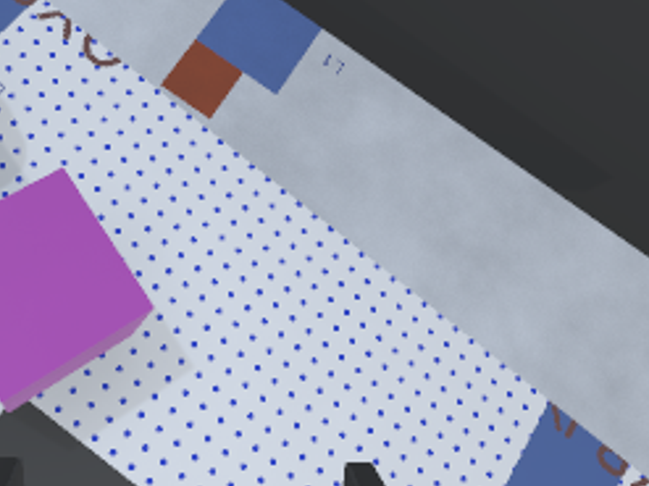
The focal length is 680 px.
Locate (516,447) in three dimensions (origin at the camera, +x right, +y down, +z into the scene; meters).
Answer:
(0.073, 0.083, 0.292)

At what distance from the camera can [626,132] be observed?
2.456 ft

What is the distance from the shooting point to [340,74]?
1.026ft

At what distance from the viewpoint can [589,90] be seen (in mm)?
725

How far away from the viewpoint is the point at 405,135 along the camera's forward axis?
1.040ft

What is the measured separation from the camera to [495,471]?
0.935 ft

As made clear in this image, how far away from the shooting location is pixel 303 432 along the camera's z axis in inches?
10.13

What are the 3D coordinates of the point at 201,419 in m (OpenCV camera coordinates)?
(-0.046, 0.065, 0.243)

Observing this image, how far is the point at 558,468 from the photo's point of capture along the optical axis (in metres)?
0.30

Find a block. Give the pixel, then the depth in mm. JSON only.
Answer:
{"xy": [32, 287], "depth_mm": 183}

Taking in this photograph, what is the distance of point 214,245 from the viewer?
265 millimetres
